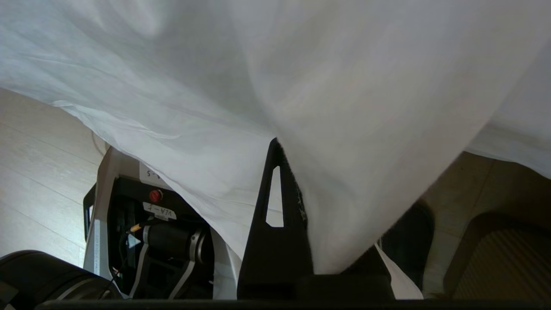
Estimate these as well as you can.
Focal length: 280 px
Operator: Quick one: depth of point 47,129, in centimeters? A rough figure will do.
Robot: ~113 cm
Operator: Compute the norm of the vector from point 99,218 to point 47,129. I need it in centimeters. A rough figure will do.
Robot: ~68 cm
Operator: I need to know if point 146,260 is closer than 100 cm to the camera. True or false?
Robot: true
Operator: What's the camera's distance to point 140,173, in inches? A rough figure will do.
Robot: ~26 in
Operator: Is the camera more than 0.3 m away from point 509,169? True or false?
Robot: true
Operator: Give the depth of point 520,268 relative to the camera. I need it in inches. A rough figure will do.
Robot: ~20 in
